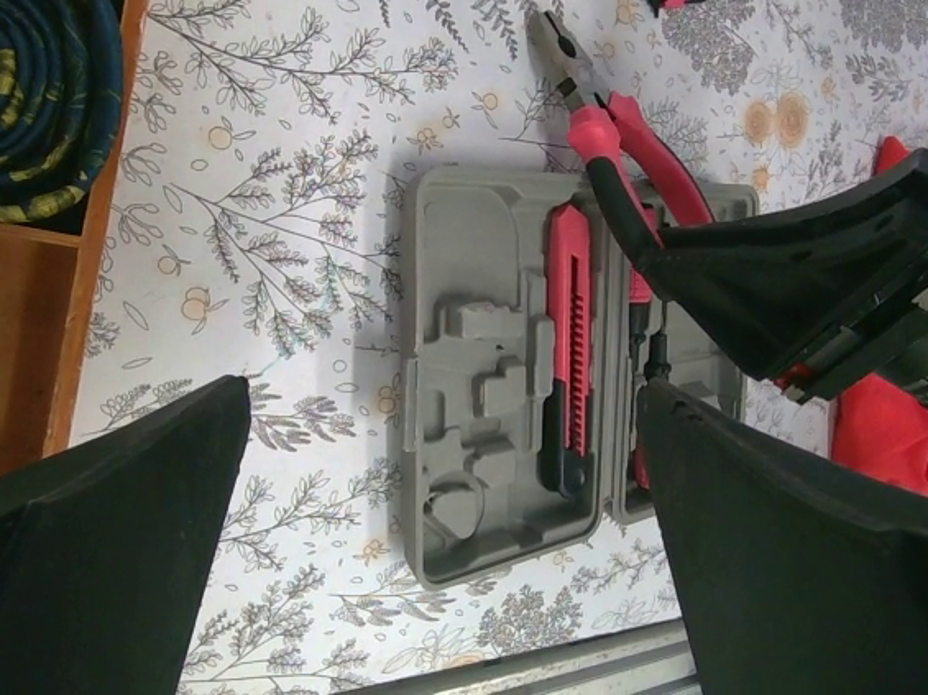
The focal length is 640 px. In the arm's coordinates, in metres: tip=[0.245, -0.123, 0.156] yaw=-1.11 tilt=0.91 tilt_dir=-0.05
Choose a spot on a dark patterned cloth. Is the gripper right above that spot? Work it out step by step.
Dark patterned cloth: at (18, 151)
Where the gripper would land: (260, 318)
Offset right in the picture ≈ -0.081 m
Offset up in the picture ≈ 0.060 m
Picture right, in the arm's axes = (cos(yaw), sin(yaw)) = (cos(-1.11), sin(-1.11)) = (0.445, -0.896)
Picture up, in the arm's axes = (-sin(yaw), cos(yaw)) = (0.896, 0.445)
Move = offset right × picture right + offset up × picture up = -0.081 × (0.445, -0.896) + 0.060 × (0.896, 0.445) = (0.018, 0.099) m
Target = tip + move = (0.245, -0.123) + (0.018, 0.099) = (0.263, -0.024) m
Length of the move = √(0.018² + 0.099²) = 0.101 m
Lined up (within 0.02 m)? 0.101 ≥ 0.02, so no
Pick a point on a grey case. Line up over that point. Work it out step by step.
Grey case: at (478, 329)
Where the gripper would land: (260, 318)
Offset right in the picture ≈ 0.099 m
Offset up in the picture ≈ -0.010 m
Picture right, in the arm's axes = (cos(yaw), sin(yaw)) = (cos(-1.11), sin(-1.11)) = (0.445, -0.896)
Picture up, in the arm's axes = (-sin(yaw), cos(yaw)) = (0.896, 0.445)
Move = offset right × picture right + offset up × picture up = 0.099 × (0.445, -0.896) + (-0.010) × (0.896, 0.445) = (0.035, -0.093) m
Target = tip + move = (0.245, -0.123) + (0.035, -0.093) = (0.280, -0.216) m
Length of the move = √(0.035² + (-0.093)²) = 0.099 m
Already lined up (within 0.02 m)? 0.099 ≥ 0.02, so no
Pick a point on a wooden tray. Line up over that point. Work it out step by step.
Wooden tray: at (9, 288)
Where the gripper would land: (260, 318)
Offset right in the picture ≈ -0.088 m
Offset up in the picture ≈ 0.017 m
Picture right, in the arm's axes = (cos(yaw), sin(yaw)) = (cos(-1.11), sin(-1.11)) = (0.445, -0.896)
Picture up, in the arm's axes = (-sin(yaw), cos(yaw)) = (0.896, 0.445)
Move = offset right × picture right + offset up × picture up = -0.088 × (0.445, -0.896) + 0.017 × (0.896, 0.445) = (-0.024, 0.086) m
Target = tip + move = (0.245, -0.123) + (-0.024, 0.086) = (0.221, -0.037) m
Length of the move = √((-0.024)² + 0.086²) = 0.089 m
Already lined up (within 0.02 m)? 0.089 ≥ 0.02, so no
